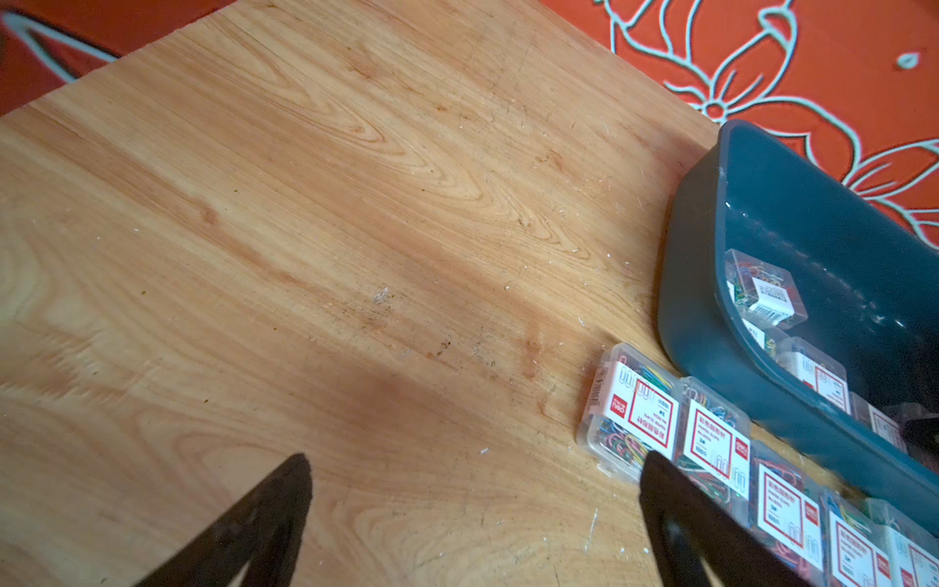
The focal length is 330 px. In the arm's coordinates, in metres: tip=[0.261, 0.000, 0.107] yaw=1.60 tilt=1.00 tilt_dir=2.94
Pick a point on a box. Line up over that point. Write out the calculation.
Box: at (631, 412)
Spot straight below the gripper: (417, 472)
Offset right in the image ≈ 0.121 m
Offset up in the image ≈ 0.028 m
Image right, in the arm's axes = (cos(yaw), sin(yaw)) = (cos(1.60), sin(1.60)) = (-0.029, 1.000)
Image up, in the arm's axes = (-sin(yaw), cos(yaw)) = (-1.000, -0.029)
Move = offset right × image right + offset up × image up = 0.121 × (-0.029, 1.000) + 0.028 × (-1.000, -0.029) = (-0.032, 0.120) m
New position = tip + move = (0.261, 0.000) + (-0.032, 0.120) = (0.229, 0.120) m
Distance to move = √((-0.032)² + 0.120²) = 0.124 m
Lined up already (within 0.02 m)? 0.124 ≥ 0.02, so no
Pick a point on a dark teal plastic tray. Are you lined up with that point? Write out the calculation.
Dark teal plastic tray: at (758, 202)
Spot straight below the gripper: (417, 472)
Offset right in the image ≈ 0.332 m
Offset up in the image ≈ 0.229 m
Image right, in the arm's axes = (cos(yaw), sin(yaw)) = (cos(1.60), sin(1.60)) = (-0.029, 1.000)
Image up, in the arm's axes = (-sin(yaw), cos(yaw)) = (-1.000, -0.029)
Move = offset right × image right + offset up × image up = 0.332 × (-0.029, 1.000) + 0.229 × (-1.000, -0.029) = (-0.239, 0.325) m
New position = tip + move = (0.261, 0.000) + (-0.239, 0.325) = (0.022, 0.325) m
Distance to move = √((-0.239)² + 0.325²) = 0.403 m
Lined up (within 0.02 m)? 0.403 ≥ 0.02, so no
